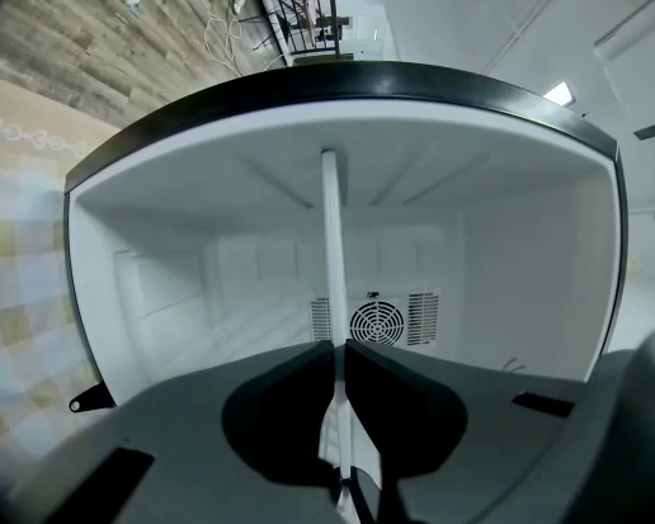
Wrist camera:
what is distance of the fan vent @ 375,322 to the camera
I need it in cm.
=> The camera is 27.6 cm from the fan vent @ 375,322.
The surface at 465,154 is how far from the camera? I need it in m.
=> Around 0.089 m.
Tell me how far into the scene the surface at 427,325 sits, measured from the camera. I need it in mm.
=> About 267 mm from the camera.
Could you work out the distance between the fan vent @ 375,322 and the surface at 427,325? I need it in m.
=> My estimate is 0.081 m.
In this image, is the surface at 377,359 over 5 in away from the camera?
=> no
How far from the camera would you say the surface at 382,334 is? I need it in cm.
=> It's 27.7 cm away.
